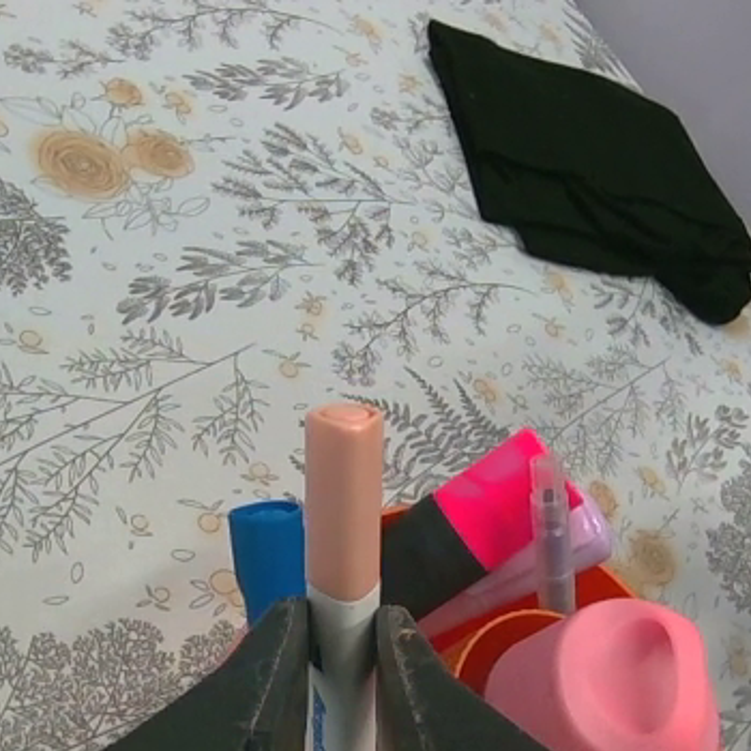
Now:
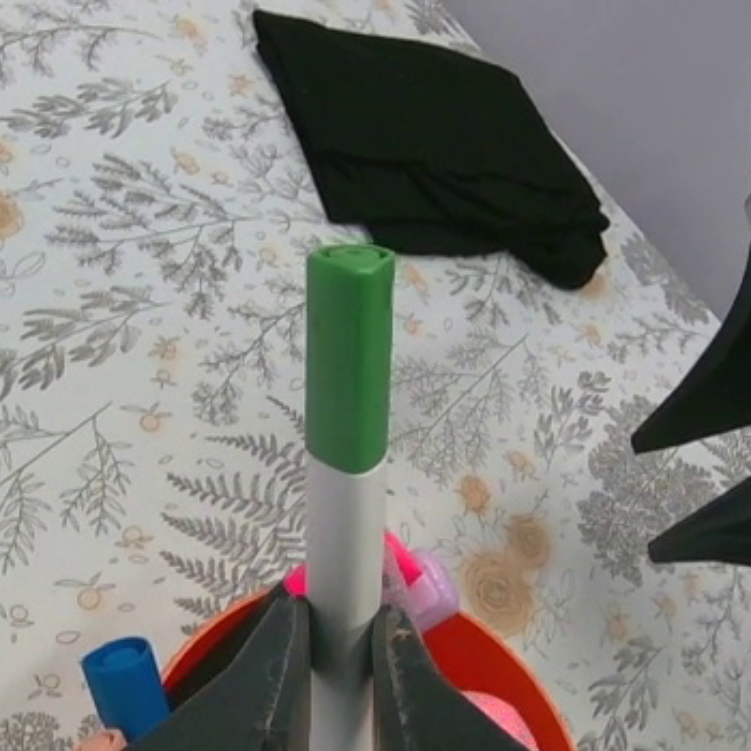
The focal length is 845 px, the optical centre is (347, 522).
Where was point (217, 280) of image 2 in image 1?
[369, 252]
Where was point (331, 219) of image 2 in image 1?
[484, 217]
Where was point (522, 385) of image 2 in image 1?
[658, 405]
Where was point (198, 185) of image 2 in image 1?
[360, 165]
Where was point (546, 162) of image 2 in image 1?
[701, 197]
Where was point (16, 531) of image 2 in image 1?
[147, 444]
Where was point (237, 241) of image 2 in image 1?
[391, 221]
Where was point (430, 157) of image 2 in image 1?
[587, 174]
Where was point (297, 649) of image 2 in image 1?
on the gripper
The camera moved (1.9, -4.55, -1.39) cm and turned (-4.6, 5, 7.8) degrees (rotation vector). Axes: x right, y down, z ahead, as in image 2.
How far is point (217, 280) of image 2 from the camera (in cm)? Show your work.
Match in image 1: (369, 252)
Lens distortion: small
Without the rotation = (369, 252) rotated by (4.6, -5, -7.8) degrees = (252, 179)
Disparity in y = 179 − 280 = -101 px
Pixels from centre = 179 − 522 = -343 px
Depth = (focal length × move down − pixels from centre × move ahead) / disparity = (845 × (-4.55) − (-343) × (-1.39)) / (-101) = (-3844.75 − 476.77) / (-101) = -4321.52 / (-101) = 42.8 cm
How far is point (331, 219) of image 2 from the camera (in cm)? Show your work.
Match in image 1: (484, 217)
Lens distortion: small
Without the rotation = (484, 217) rotated by (4.6, -5, -7.8) degrees = (364, 130)
Disparity in y = 130 − 219 = -89 px
Pixels from centre = 130 − 522 = -392 px
Depth = (focal length × move down − pixels from centre × move ahead) / disparity = (845 × (-4.55) − (-392) × (-1.39)) / (-89) = (-3844.75 − 544.88) / (-89) = -4389.63 / (-89) = 49.3 cm
